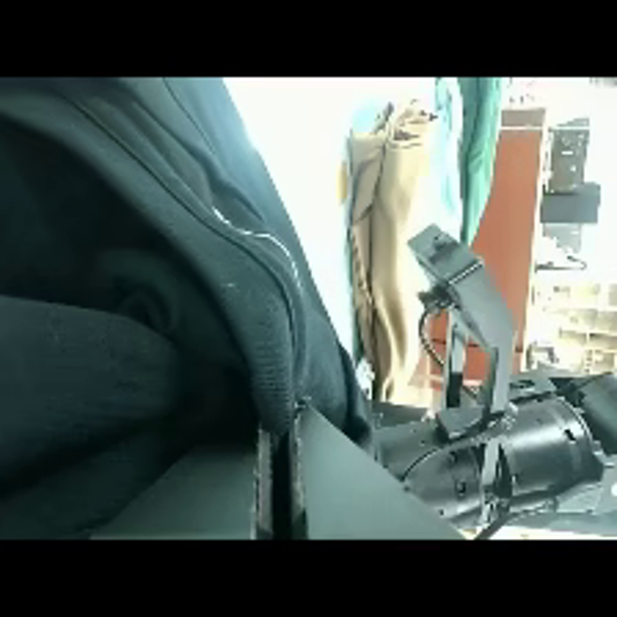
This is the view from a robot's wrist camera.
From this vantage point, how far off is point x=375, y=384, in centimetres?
71.2 centimetres from the camera.

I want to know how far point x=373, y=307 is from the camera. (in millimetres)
Depth: 674 millimetres.

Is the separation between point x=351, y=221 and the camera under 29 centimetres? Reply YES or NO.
NO.

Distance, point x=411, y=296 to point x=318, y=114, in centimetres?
Roughly 23.7 centimetres.

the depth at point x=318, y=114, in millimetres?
Approximately 525 millimetres.

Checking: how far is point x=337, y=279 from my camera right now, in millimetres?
Maybe 621 millimetres.

